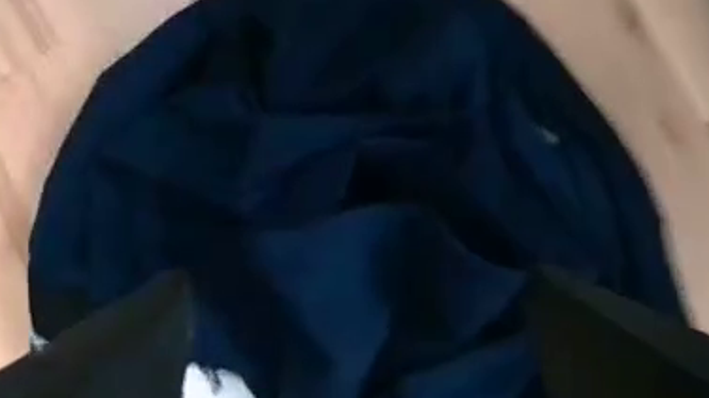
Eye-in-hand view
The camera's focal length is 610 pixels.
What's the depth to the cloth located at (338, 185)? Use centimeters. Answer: about 15.5 cm
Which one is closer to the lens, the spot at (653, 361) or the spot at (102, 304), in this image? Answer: the spot at (653, 361)
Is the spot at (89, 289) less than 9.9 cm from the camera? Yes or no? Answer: no
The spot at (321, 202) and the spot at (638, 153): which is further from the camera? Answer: the spot at (638, 153)
